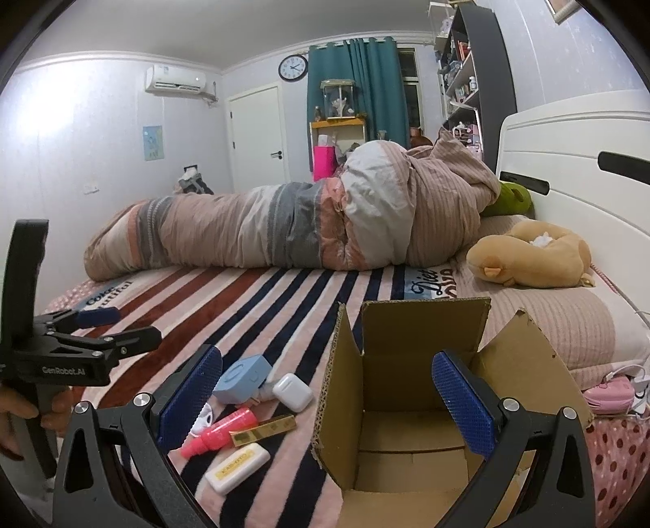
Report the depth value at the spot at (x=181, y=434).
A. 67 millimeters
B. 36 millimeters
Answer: A.
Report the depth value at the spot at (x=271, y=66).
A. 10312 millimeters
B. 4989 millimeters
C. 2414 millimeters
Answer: C.
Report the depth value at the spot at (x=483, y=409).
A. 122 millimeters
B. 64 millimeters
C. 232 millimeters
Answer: B.
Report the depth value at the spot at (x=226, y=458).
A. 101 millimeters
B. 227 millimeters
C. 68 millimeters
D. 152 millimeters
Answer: B.
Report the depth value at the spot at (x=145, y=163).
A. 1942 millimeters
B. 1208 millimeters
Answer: A.
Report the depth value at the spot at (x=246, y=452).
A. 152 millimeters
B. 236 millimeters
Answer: B.
